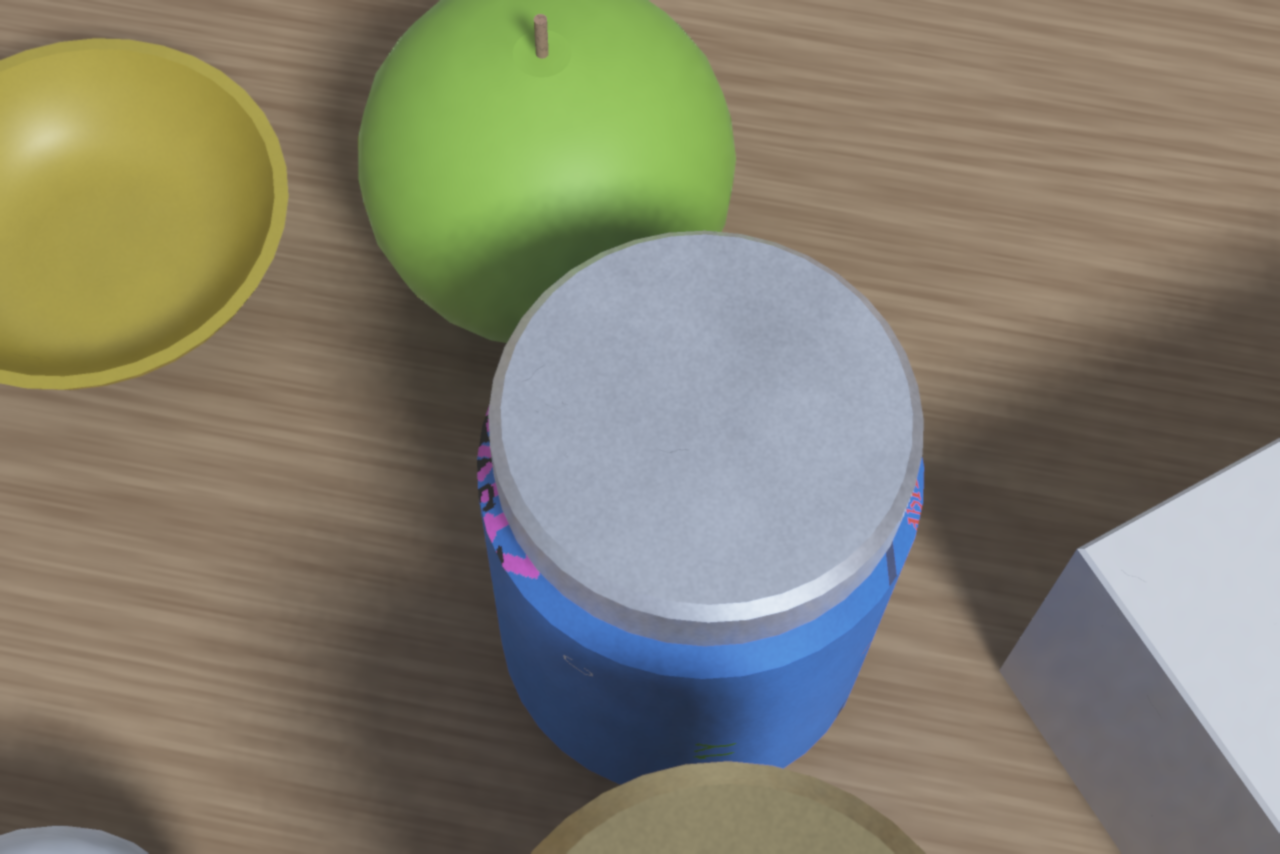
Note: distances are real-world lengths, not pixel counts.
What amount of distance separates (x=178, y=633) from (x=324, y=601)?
0.030m

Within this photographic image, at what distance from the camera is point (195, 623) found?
364 millimetres

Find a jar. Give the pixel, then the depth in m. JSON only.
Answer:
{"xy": [696, 500], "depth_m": 0.270}

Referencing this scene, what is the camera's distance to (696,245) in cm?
28.9

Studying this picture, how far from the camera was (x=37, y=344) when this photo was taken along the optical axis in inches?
15.19

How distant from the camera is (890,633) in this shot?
1.201ft

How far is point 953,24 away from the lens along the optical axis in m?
0.435

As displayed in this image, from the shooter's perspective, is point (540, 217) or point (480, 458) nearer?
point (480, 458)

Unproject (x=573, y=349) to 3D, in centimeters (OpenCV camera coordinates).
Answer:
(-1.1, -1.2, 28.0)

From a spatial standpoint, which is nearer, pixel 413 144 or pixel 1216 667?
pixel 1216 667

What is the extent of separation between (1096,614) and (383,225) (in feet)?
0.516

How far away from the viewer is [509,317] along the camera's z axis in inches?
13.94

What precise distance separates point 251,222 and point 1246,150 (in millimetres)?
232

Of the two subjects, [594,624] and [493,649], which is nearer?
[594,624]

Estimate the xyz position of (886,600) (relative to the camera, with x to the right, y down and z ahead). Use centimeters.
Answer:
(4.1, 2.9, 29.6)

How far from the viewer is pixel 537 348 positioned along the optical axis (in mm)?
280

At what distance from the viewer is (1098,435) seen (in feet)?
1.269
